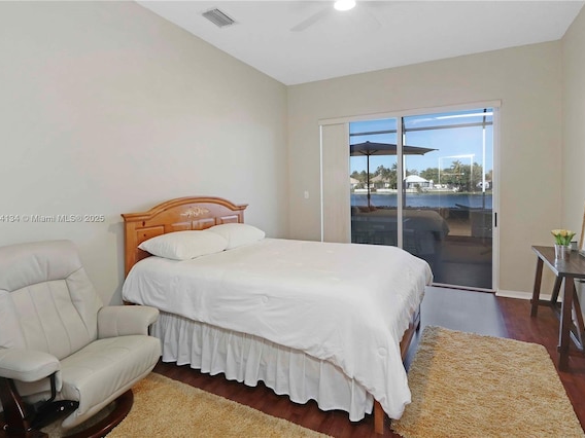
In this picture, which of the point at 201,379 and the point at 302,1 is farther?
the point at 302,1

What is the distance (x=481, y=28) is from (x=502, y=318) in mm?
3003

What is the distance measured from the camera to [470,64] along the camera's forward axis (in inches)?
161

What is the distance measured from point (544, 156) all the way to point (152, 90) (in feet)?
14.1

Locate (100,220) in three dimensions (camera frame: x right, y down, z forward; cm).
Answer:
(-153, 1, 271)

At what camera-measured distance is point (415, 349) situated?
271cm

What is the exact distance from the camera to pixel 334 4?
284 cm

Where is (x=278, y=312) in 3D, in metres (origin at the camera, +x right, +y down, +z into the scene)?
(-0.08, 0.56, 2.01)

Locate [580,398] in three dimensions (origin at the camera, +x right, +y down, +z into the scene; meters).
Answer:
(1.81, 1.13, 2.04)

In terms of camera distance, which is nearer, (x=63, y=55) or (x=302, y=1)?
(x=63, y=55)

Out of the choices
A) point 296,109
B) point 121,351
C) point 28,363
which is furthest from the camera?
point 296,109

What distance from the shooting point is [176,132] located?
3.38m

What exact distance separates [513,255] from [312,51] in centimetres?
349

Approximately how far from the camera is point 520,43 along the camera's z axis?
3.75 metres

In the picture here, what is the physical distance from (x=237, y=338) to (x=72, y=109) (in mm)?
2057

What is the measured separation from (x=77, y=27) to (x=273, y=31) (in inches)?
69.6

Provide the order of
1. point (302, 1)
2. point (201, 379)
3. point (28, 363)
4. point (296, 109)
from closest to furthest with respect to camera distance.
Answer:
point (28, 363) → point (201, 379) → point (302, 1) → point (296, 109)

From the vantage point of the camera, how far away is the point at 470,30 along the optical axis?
136 inches

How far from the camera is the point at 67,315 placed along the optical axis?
85.1 inches

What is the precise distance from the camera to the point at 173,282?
2467 millimetres

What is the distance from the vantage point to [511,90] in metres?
3.90

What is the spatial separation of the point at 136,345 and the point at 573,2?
445cm
